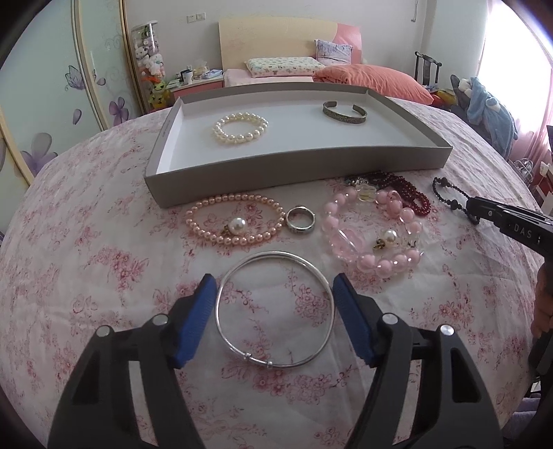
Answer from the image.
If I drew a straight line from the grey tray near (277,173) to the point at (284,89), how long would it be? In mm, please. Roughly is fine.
Around 215 millimetres, point to point.
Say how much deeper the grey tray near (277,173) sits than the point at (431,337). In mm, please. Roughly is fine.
Roughly 100 millimetres farther from the camera.
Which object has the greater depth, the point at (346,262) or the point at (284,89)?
The point at (284,89), it's more distant.
